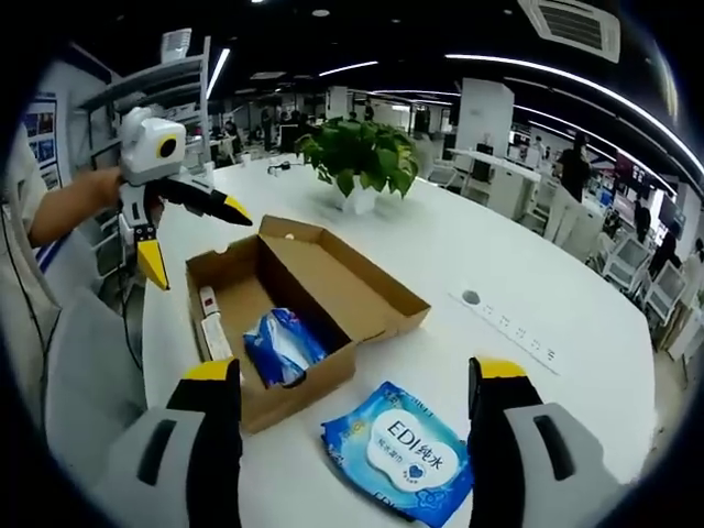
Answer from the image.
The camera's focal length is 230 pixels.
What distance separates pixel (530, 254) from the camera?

56.3 cm, roughly.

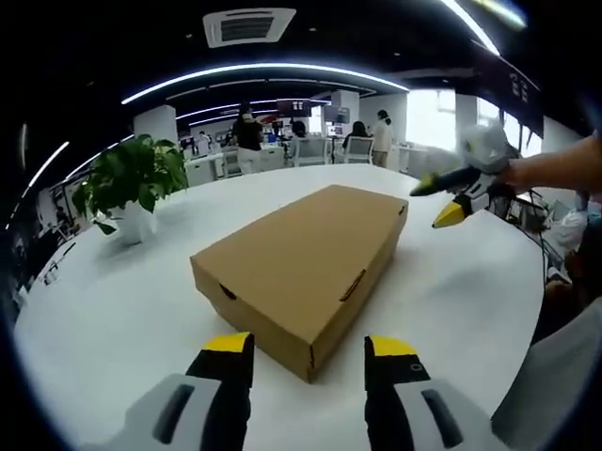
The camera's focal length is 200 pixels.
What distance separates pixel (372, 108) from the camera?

472.7 cm, roughly.

